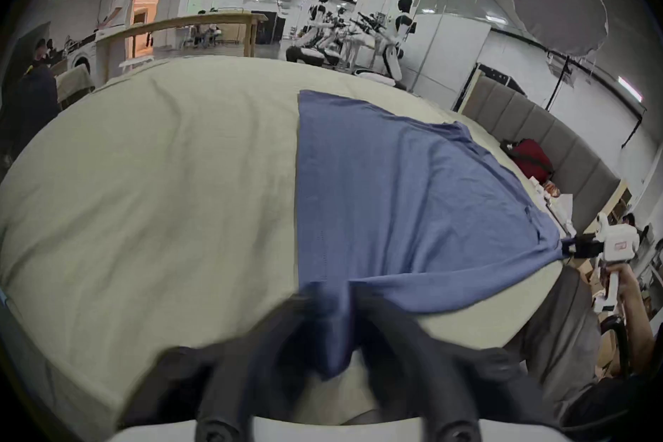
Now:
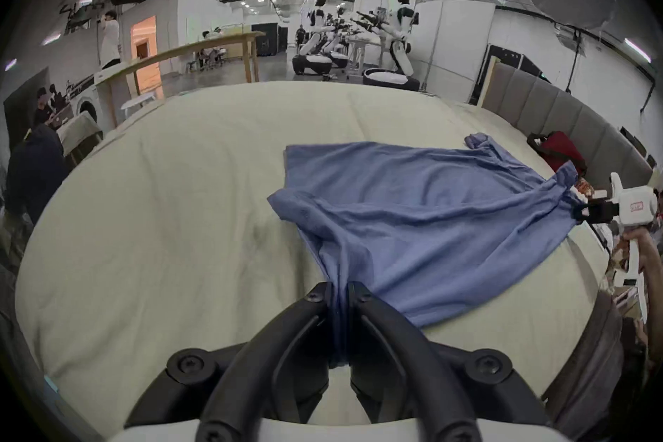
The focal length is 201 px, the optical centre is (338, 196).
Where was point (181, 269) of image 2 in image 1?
[201, 152]
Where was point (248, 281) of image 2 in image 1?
[269, 162]
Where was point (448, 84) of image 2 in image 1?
[433, 92]
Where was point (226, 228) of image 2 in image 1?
[248, 132]
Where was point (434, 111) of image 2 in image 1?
[417, 105]
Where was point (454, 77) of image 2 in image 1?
[440, 88]
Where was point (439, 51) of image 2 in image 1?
[429, 63]
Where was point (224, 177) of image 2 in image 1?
[242, 106]
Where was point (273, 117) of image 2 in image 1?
[280, 80]
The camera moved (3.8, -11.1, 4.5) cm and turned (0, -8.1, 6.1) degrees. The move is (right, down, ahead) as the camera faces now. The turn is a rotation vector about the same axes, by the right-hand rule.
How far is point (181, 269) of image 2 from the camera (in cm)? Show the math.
Match in image 1: (201, 152)
Lens distortion: too large to triangulate
Depth by eye ≈ 16.1 cm
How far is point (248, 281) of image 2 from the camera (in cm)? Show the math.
Match in image 1: (269, 162)
Lens distortion: too large to triangulate
Depth by eye ≈ 16.8 cm
